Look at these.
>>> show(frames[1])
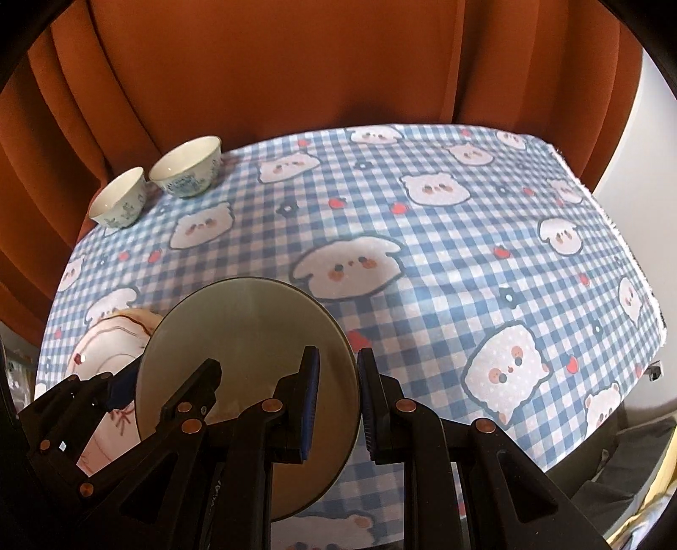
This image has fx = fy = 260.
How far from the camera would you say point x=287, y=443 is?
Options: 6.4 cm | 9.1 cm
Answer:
6.4 cm
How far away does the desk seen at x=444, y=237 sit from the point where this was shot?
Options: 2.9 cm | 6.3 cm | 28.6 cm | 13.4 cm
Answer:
28.6 cm
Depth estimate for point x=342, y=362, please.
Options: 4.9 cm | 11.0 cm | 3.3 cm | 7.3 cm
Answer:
11.0 cm
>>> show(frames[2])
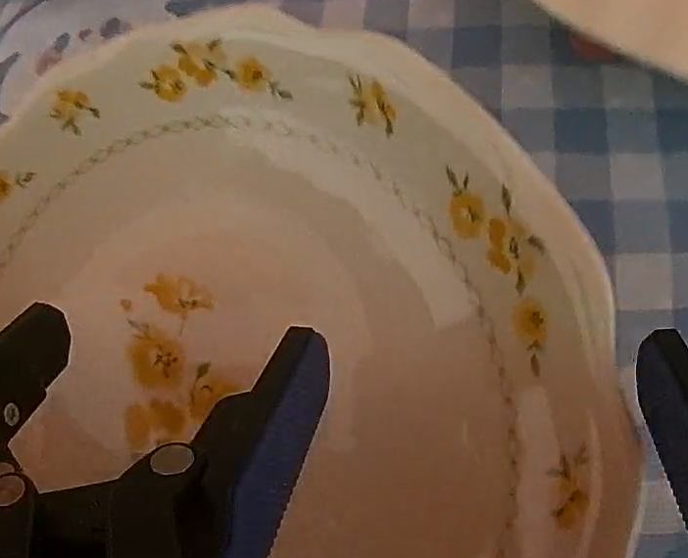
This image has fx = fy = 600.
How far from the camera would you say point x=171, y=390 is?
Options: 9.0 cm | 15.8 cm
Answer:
15.8 cm
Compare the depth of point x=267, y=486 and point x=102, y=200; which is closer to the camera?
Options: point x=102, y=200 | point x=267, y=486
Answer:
point x=267, y=486
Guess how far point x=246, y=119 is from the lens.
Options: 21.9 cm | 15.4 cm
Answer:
15.4 cm
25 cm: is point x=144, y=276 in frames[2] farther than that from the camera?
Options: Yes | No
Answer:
No
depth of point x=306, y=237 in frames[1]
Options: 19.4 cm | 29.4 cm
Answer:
29.4 cm
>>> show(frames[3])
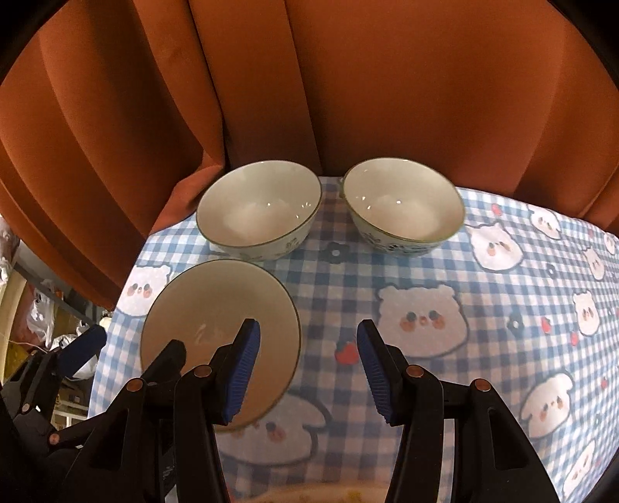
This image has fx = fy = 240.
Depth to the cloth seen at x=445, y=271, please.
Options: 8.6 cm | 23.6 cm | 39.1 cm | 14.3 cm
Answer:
23.6 cm
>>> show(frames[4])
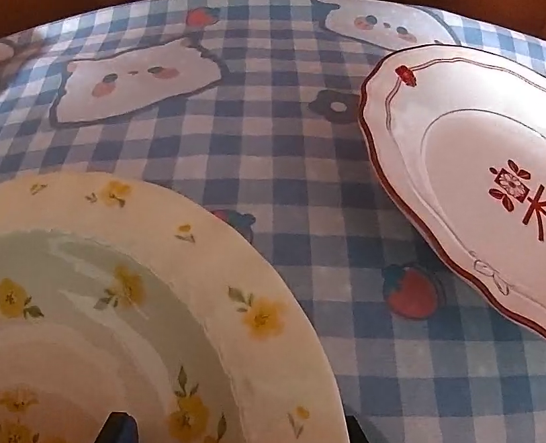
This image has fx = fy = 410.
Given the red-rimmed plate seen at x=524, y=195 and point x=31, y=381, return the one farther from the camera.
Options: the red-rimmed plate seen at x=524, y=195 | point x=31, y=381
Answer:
the red-rimmed plate seen at x=524, y=195
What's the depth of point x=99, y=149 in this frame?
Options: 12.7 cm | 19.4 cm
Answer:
19.4 cm
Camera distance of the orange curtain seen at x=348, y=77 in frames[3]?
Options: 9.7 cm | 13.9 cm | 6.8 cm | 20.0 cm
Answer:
20.0 cm
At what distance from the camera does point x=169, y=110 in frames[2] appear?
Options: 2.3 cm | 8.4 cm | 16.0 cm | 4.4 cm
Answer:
16.0 cm
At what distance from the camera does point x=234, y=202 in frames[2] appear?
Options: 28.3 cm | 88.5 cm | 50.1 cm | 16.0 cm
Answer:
16.0 cm
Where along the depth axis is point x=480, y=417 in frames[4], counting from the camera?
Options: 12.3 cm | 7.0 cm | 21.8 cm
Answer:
12.3 cm
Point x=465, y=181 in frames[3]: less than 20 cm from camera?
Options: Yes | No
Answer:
No
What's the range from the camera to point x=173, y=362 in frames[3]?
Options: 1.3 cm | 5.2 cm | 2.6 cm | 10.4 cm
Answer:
10.4 cm
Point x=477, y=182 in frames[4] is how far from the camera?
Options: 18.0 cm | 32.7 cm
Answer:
18.0 cm
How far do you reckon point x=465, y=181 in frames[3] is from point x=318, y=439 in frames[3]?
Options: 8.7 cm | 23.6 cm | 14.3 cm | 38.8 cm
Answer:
38.8 cm
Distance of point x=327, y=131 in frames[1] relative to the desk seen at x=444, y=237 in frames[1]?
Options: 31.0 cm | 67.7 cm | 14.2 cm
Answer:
31.0 cm
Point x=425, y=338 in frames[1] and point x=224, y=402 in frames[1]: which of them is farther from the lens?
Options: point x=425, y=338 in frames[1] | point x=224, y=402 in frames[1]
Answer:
point x=425, y=338 in frames[1]
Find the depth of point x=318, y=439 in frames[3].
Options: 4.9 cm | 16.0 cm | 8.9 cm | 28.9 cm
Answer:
16.0 cm
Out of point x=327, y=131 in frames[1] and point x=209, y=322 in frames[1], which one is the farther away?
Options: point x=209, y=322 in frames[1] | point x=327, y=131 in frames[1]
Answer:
point x=327, y=131 in frames[1]
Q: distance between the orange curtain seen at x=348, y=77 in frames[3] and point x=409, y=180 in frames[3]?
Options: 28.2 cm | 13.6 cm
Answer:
13.6 cm
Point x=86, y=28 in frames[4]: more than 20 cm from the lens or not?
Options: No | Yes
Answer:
Yes
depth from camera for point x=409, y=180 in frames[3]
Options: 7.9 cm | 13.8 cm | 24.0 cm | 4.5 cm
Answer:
24.0 cm
